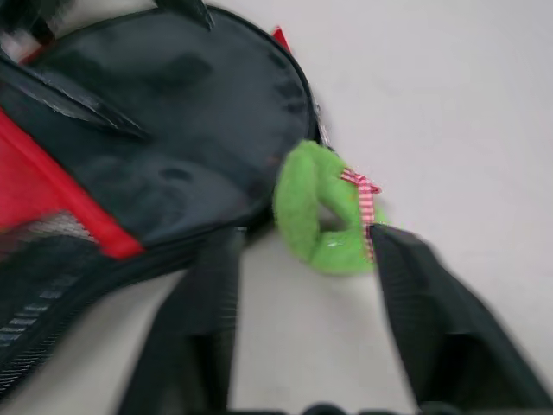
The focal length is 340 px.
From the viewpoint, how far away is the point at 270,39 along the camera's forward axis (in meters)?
0.244

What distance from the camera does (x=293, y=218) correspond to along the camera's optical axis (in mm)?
163

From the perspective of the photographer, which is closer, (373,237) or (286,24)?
(373,237)

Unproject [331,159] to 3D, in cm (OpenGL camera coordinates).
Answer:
(3.0, 2.5, -17.1)

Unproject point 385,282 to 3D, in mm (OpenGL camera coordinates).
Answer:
(30, -19, -89)

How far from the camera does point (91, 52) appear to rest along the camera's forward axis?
21.1cm

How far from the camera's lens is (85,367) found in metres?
0.154

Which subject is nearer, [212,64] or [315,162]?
[315,162]

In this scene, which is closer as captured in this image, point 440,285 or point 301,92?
point 440,285

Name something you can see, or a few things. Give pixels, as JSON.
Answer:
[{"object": "green ring", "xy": [325, 207]}]

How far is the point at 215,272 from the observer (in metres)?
0.075

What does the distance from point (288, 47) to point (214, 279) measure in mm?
223

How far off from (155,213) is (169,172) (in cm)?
2.5

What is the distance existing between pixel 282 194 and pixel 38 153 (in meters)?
0.129

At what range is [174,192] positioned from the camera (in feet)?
0.586

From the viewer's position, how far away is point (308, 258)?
170mm

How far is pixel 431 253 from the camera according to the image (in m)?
0.078

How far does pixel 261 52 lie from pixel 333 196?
0.130 m
